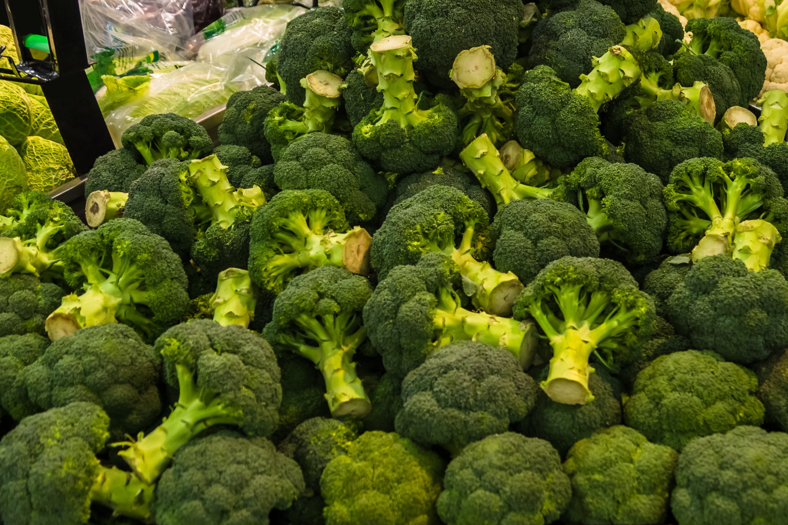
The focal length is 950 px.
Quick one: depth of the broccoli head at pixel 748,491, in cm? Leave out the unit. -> 80.3
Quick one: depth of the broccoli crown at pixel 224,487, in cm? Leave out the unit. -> 83.2
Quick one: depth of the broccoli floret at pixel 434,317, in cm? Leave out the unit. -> 93.4
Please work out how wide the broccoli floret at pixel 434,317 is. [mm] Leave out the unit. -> 108
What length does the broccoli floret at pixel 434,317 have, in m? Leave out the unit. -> 0.172
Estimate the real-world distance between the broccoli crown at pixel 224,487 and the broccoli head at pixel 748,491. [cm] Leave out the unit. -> 45.0
